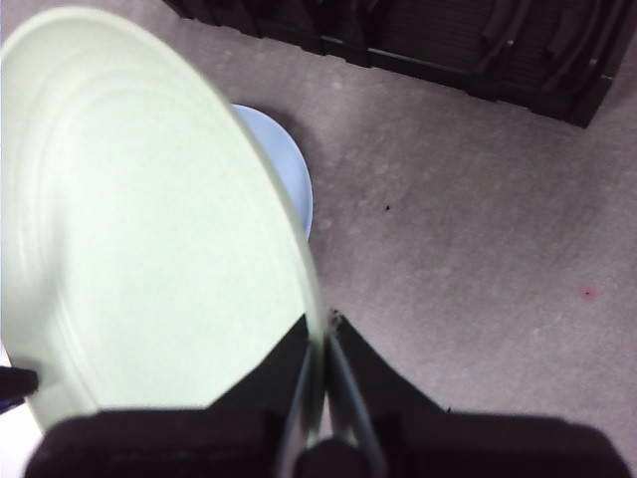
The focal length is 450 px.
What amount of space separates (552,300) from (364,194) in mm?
167

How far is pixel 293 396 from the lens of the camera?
0.084 m

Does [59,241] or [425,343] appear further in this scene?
[425,343]

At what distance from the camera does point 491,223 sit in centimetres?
35.3

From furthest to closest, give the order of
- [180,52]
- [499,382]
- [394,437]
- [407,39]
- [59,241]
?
1. [180,52]
2. [407,39]
3. [499,382]
4. [59,241]
5. [394,437]

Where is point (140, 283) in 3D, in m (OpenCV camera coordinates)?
(-0.077, 0.019, 0.187)

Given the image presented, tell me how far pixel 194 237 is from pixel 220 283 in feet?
0.064

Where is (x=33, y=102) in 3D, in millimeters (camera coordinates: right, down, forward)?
(-115, -53, 177)

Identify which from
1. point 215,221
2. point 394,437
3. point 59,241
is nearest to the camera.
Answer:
point 394,437

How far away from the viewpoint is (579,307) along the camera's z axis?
1.077ft

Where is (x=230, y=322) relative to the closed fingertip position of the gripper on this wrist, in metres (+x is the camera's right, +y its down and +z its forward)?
(-0.035, 0.005, 0.031)

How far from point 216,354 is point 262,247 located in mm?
53

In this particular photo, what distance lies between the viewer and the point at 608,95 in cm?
33.6

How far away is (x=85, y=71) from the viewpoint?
6.34 inches

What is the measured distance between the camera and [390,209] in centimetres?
38.0

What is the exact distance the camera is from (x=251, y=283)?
0.505 ft

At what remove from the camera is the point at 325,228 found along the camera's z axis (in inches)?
15.61

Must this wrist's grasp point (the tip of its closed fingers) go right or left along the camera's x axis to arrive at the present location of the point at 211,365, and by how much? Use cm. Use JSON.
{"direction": "left", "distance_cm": 4.4}

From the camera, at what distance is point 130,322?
195 millimetres

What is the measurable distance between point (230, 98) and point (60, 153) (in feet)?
0.904

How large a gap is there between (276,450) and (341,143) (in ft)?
1.157

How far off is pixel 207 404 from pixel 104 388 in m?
0.065

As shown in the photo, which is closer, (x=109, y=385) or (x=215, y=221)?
(x=215, y=221)

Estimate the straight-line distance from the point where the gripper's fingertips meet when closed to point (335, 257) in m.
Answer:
0.257

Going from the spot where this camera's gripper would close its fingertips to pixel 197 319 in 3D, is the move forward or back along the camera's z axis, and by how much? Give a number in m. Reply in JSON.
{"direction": "forward", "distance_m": 0.041}

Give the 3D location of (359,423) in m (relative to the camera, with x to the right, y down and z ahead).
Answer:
(0.006, 0.034, 0.082)

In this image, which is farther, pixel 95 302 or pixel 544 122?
pixel 544 122
